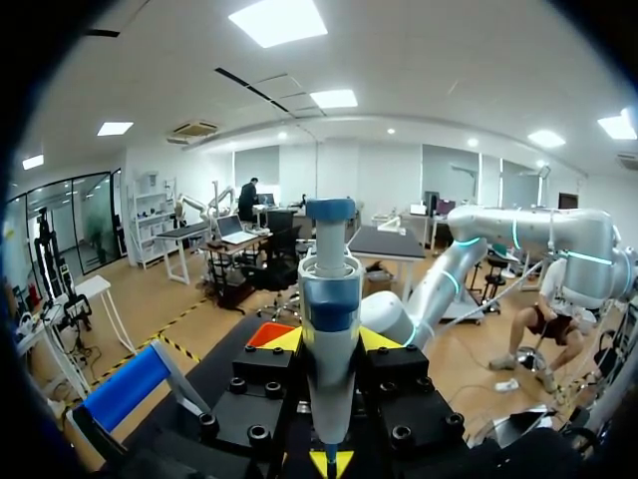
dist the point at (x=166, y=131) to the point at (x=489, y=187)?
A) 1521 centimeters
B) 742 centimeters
B) 742 centimeters
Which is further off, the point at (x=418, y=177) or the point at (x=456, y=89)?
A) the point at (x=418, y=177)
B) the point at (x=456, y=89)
A) the point at (x=418, y=177)
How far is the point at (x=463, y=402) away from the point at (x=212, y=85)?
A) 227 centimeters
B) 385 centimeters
B) 385 centimeters
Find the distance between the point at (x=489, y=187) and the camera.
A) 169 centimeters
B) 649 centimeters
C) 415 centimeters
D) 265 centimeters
C) 415 centimeters
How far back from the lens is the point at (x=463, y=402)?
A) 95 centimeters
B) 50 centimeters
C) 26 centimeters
A) 95 centimeters
